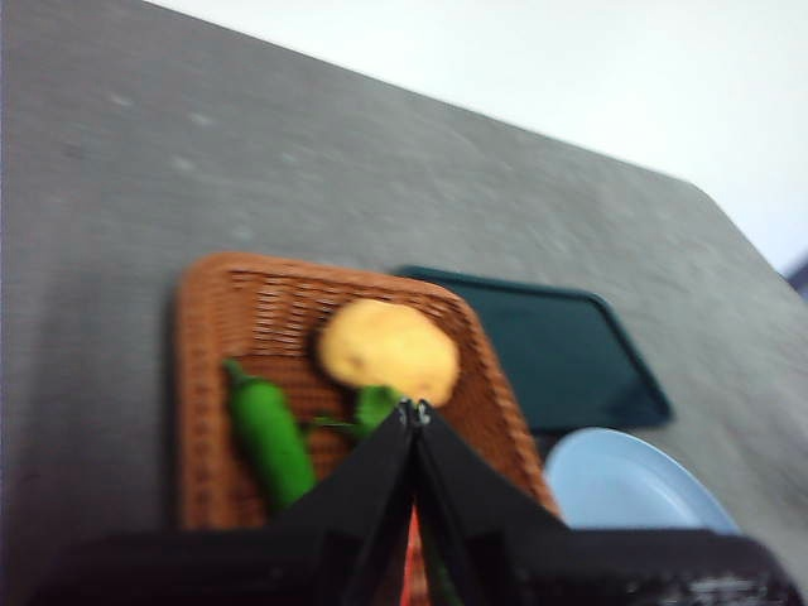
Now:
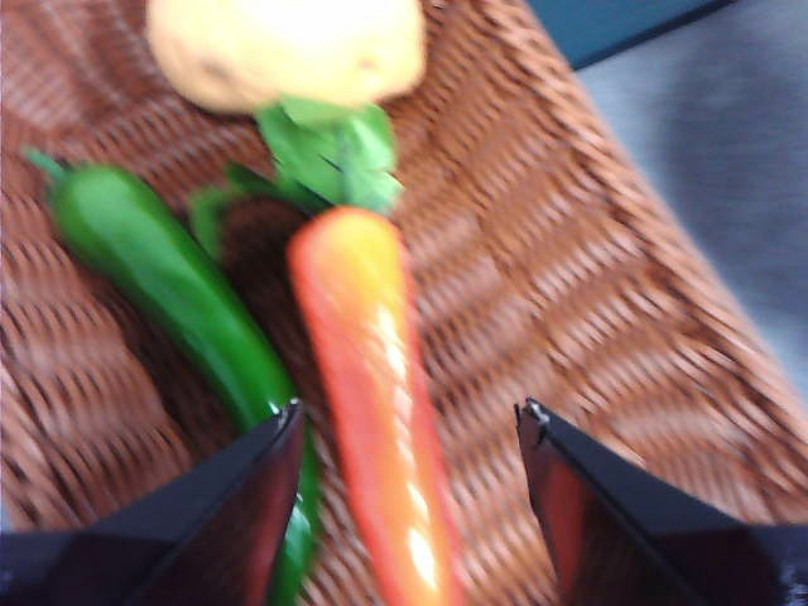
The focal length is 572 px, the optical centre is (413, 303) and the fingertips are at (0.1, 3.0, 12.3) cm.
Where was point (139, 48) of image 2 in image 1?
[298, 333]
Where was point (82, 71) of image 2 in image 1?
[258, 332]
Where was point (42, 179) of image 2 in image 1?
[232, 378]
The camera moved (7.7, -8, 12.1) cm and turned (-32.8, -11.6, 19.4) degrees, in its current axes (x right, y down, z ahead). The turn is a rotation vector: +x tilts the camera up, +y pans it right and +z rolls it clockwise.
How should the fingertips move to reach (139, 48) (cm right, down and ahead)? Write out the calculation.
Same point in image 1: (298, 333)
Lens distortion: small
Without the rotation = (298, 333) rotated by (32.8, 11.6, -19.4) degrees = (367, 8)
Shift in x = 367 - 139 = 228 px
Pixels from centre = 367 - 413 = -46 px
Depth = (focal length × move right - pixels from centre × move ahead) / shift = (572 × 7.7 - (-46) × 12.1) / 228 = (4404.4 - (-556.6)) / 228 = 4961 / 228 = 21.8 cm
Right of the camera = (x - centre x) × depth / focal length = (139 - 413) × 21.8 / 572 = -10.4 cm
Down from the camera = (y - centre y) × depth / focal length = (48 - 303) × 21.8 / 572 = -9.7 cm
From the fingertips = (right, down, depth) - fingertips = (-10.4, -9.7, 21.8) - (0.1, 3.0, 12.3) = (-10.5, -12.7, 9.5) cm
Between the fingers? no
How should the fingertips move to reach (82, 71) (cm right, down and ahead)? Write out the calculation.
Same point in image 1: (258, 332)
Lens distortion: small
Without the rotation = (258, 332) rotated by (32.8, 11.6, -19.4) degrees = (327, 24)
Shift in x = 327 - 82 = 245 px
Pixels from centre = 327 - 413 = -86 px
Depth = (focal length × move right - pixels from centre × move ahead) / shift = (572 × 7.7 - (-86) × 12.1) / 245 = (4404.4 - (-1040.6)) / 245 = 5445 / 245 = 22.2 cm
Right of the camera = (x - centre x) × depth / focal length = (82 - 413) × 22.2 / 572 = -12.8 cm
Down from the camera = (y - centre y) × depth / focal length = (71 - 303) × 22.2 / 572 = -9.0 cm
From the fingertips = (right, down, depth) - fingertips = (-12.8, -9.0, 22.2) - (0.1, 3.0, 12.3) = (-12.9, -12.0, 9.9) cm
Between the fingers? no
